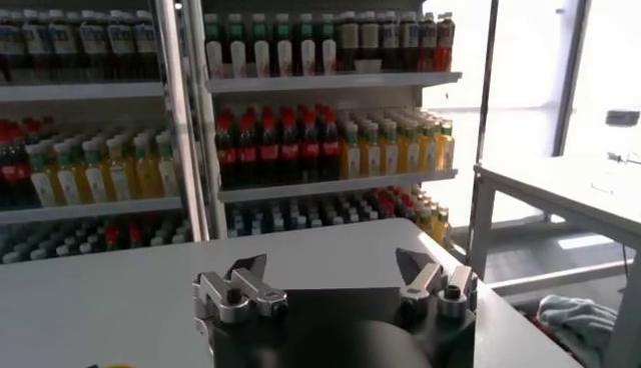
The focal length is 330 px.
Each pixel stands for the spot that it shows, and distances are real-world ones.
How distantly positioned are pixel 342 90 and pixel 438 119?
44.0cm

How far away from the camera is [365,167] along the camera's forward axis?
119.4cm

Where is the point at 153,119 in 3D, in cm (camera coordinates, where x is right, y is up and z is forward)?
(-68.5, 27.5, 132.5)

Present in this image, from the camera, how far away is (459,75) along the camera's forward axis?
119.4 centimetres

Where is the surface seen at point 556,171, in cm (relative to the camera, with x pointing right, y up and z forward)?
(68.5, 4.9, 97.3)

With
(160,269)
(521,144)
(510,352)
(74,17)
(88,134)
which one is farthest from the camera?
(521,144)

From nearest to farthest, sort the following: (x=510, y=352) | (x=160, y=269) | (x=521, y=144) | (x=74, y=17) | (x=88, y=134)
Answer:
1. (x=510, y=352)
2. (x=160, y=269)
3. (x=74, y=17)
4. (x=88, y=134)
5. (x=521, y=144)

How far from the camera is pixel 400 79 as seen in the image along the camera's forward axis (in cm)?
113.2

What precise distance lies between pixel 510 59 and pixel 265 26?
151.4cm

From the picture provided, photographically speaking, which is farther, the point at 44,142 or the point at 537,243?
the point at 537,243

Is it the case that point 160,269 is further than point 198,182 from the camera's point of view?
No

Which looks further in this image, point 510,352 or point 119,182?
point 119,182

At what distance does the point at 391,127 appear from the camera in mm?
1164

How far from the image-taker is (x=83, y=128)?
124.0 cm

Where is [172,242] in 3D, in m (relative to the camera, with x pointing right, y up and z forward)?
(-0.513, -0.184, 1.118)

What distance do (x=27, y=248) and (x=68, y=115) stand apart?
1.664 feet

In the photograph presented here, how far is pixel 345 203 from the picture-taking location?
1.35 meters

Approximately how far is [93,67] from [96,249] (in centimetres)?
58.0

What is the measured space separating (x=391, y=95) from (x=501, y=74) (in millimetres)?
849

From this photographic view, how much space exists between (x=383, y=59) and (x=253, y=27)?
44.5 centimetres

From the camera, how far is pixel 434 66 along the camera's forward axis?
3.879 feet

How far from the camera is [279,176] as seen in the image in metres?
1.16

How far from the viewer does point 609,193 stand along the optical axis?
0.78m
